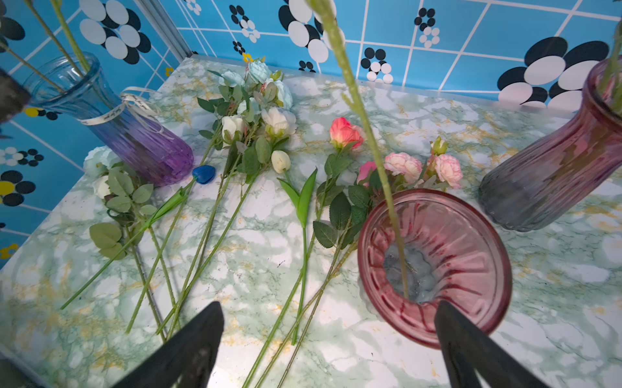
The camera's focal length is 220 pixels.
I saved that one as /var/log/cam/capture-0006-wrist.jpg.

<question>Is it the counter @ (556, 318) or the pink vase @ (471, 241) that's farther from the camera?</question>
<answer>The counter.</answer>
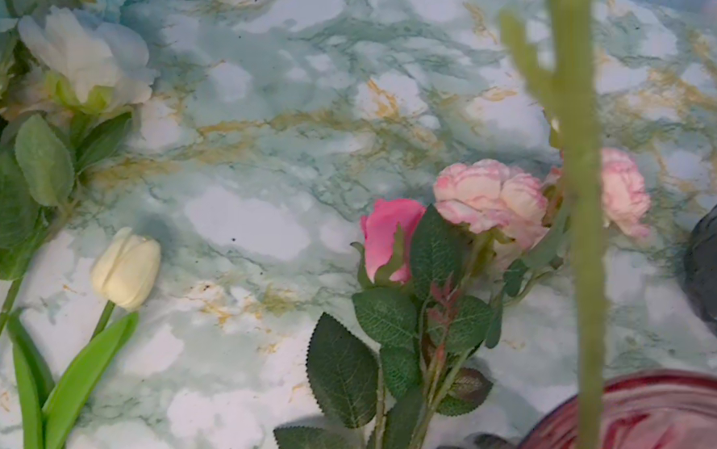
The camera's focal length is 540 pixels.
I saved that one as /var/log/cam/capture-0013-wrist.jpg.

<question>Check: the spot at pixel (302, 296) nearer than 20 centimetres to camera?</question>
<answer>Nope.</answer>
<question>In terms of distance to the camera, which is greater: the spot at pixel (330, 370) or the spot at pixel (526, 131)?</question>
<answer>The spot at pixel (526, 131).</answer>
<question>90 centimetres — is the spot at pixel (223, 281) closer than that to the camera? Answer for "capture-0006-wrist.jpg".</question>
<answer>Yep.</answer>
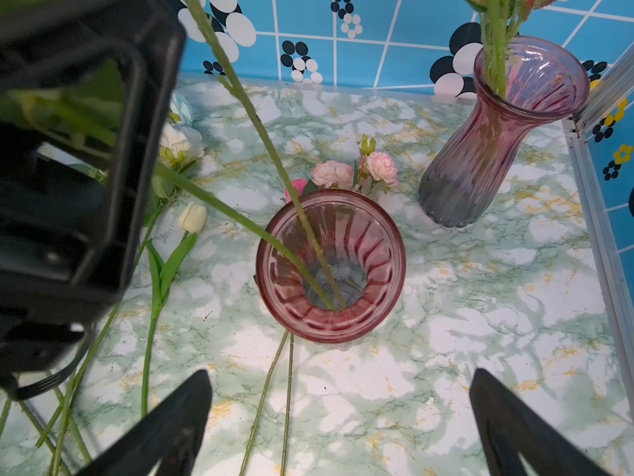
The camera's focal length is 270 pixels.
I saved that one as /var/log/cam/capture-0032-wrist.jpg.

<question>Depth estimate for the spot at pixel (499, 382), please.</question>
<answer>7.9 centimetres.</answer>
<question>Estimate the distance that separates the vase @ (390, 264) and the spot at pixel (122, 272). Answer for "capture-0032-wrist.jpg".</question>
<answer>14.1 centimetres.</answer>
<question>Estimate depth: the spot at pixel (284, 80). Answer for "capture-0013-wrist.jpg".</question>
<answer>41.8 centimetres.</answer>
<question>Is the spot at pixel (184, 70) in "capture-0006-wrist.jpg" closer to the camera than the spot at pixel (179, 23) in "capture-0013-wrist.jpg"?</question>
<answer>Nope.</answer>
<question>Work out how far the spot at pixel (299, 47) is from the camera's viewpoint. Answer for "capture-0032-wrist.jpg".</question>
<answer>51.7 centimetres.</answer>
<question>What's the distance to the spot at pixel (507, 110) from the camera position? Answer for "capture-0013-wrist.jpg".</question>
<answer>41.6 centimetres.</answer>
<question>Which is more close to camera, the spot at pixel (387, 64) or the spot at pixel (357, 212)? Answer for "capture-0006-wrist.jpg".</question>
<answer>The spot at pixel (357, 212).</answer>
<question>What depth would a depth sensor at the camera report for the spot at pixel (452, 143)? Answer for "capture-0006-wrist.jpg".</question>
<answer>43.8 centimetres.</answer>
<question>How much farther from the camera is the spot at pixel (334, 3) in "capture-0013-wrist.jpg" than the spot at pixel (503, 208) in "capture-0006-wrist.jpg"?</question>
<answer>12.0 centimetres.</answer>
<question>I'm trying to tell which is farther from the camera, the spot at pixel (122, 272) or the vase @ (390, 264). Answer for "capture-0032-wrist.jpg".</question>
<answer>The vase @ (390, 264).</answer>
